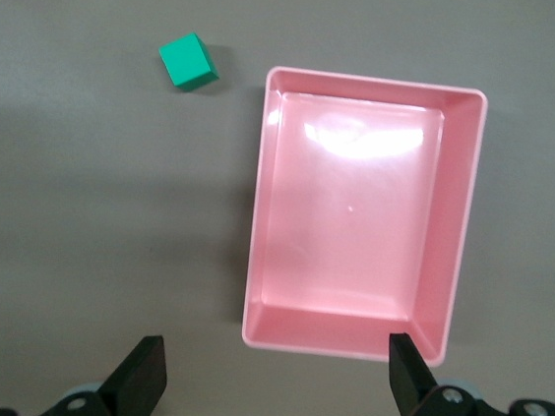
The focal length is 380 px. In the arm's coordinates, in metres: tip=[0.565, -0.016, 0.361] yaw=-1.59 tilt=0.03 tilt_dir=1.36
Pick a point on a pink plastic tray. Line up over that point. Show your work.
Pink plastic tray: at (456, 208)
Spot straight below the gripper: (299, 215)
Gap right in the image ≈ 0.190 m
Gap up in the image ≈ 0.017 m
Image right, in the arm's axes = (cos(yaw), sin(yaw)) = (cos(-1.59), sin(-1.59)) = (-0.019, -1.000)
Image up, in the arm's axes = (-sin(yaw), cos(yaw)) = (1.000, -0.019)
Move = gap right × image right + gap up × image up = 0.190 × (-0.019, -1.000) + 0.017 × (1.000, -0.019) = (0.013, -0.190) m
Target = tip + move = (0.565, -0.016) + (0.013, -0.190) = (0.578, -0.206) m
Distance to move = √(0.013² + (-0.190)²) = 0.190 m
Lined up before the move (within 0.02 m)? 0.190 ≥ 0.02, so no
